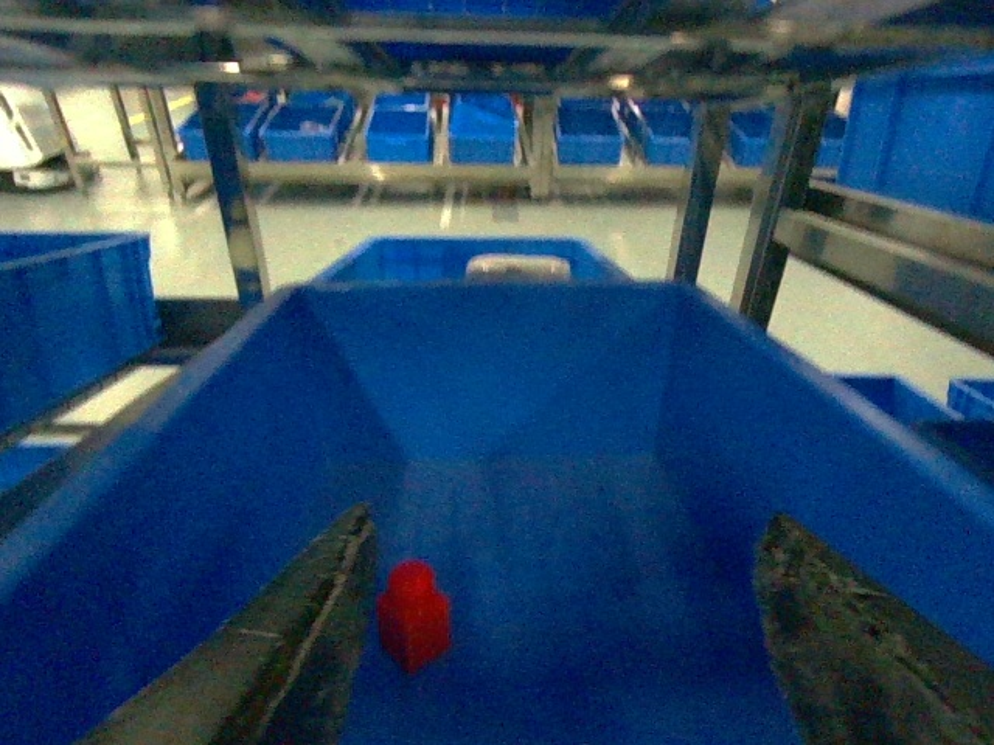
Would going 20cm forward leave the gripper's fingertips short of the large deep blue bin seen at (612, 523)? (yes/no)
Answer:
Yes.
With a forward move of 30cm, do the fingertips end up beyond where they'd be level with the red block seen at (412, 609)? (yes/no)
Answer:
Yes.
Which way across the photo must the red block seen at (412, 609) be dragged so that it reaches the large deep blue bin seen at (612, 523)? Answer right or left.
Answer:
Right.
